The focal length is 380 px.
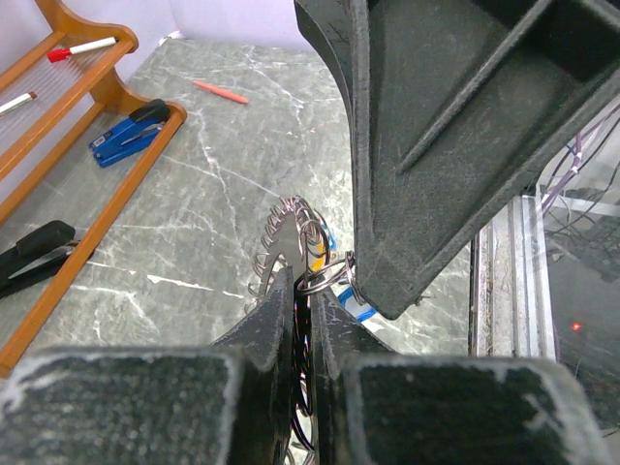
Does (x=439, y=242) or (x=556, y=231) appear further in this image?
(x=556, y=231)

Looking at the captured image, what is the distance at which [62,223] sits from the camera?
504mm

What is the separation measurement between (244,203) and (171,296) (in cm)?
17.9

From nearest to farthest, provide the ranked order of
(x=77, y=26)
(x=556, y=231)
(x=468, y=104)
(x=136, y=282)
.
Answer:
1. (x=468, y=104)
2. (x=136, y=282)
3. (x=77, y=26)
4. (x=556, y=231)

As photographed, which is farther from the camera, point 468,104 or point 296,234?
point 296,234

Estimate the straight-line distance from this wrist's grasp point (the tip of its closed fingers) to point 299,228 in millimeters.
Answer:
30

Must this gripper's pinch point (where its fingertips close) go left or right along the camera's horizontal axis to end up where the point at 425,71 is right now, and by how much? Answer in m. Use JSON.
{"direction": "right", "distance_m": 0.029}

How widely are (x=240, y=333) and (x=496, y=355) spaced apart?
1.469 ft

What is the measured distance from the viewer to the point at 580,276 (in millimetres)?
701

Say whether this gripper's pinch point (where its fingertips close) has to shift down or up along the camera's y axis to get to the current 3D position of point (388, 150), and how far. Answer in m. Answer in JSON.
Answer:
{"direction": "up", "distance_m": 0.041}

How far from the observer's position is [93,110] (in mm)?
722

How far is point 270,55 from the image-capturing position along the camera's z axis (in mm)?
837

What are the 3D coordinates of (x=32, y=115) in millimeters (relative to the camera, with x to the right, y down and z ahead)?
(-368, -159, 499)

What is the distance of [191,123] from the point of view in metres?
0.714

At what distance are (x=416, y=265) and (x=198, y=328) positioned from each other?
1.431ft

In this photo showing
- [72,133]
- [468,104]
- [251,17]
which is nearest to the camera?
[468,104]

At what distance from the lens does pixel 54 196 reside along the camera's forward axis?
620 mm

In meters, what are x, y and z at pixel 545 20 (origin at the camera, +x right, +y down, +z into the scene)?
(0.053, -0.048, 0.084)

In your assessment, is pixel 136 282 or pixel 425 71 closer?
pixel 425 71

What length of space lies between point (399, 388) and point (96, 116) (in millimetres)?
841

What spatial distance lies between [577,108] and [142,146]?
27.54 inches

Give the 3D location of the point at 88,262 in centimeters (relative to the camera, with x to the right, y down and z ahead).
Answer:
(-32.0, 3.9, 54.6)

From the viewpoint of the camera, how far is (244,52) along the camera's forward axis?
0.850 metres

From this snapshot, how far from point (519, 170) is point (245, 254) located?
0.480 meters

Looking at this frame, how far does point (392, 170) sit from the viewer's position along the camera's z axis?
0.097 m

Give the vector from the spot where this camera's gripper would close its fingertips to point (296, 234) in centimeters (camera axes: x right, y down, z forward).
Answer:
(-0.7, -1.9, 1.9)

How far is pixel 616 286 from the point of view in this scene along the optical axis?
0.688 m
